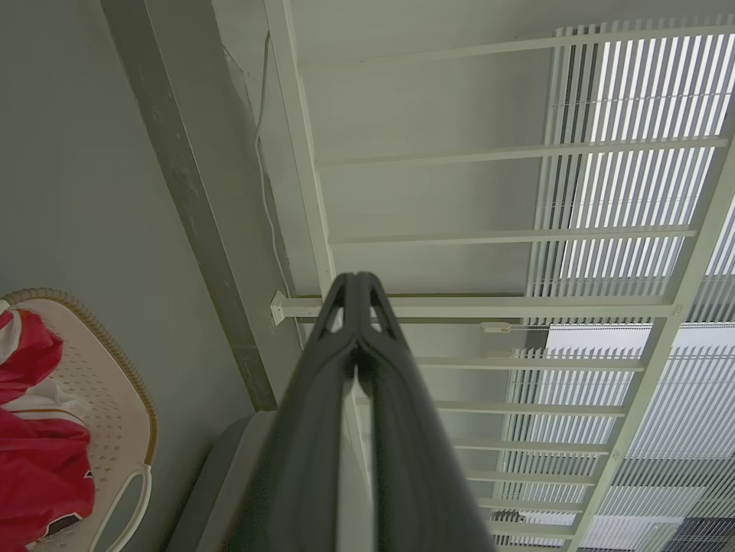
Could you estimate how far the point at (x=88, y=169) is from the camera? Along the camera's viewing axis, the point at (x=88, y=169) is 501 mm out.
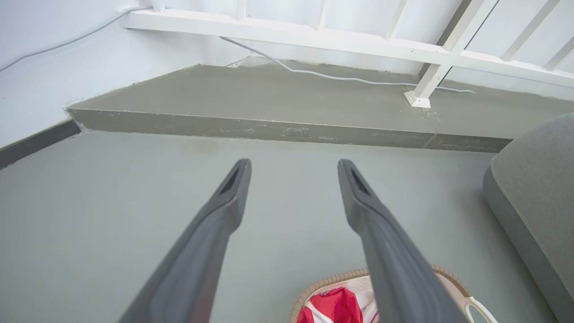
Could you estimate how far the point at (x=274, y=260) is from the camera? Along the camera's viewing axis, the point at (x=274, y=260) is 430 mm out.
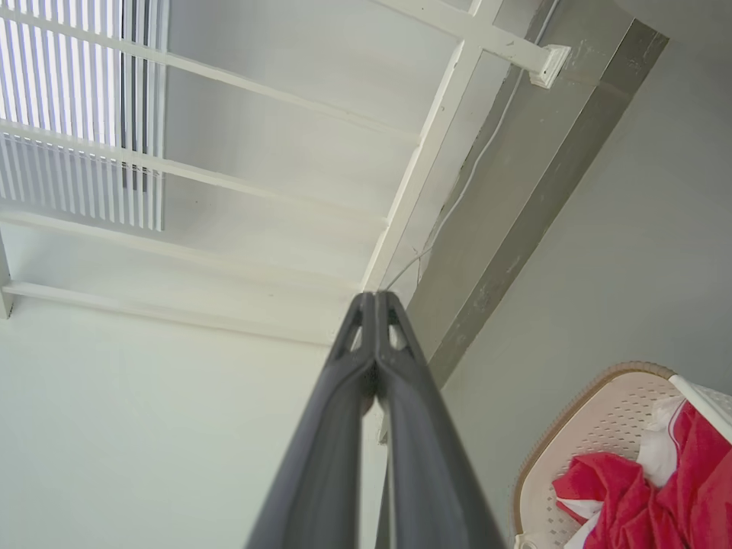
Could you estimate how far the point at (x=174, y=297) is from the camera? Along the camera's viewing axis, the point at (x=174, y=297) is 967 mm out.
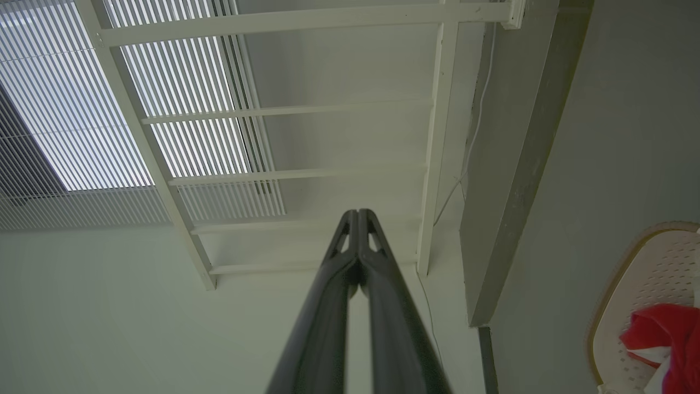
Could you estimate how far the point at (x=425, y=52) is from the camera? Along the camera's viewing axis, the point at (x=425, y=52) is 856 mm out.
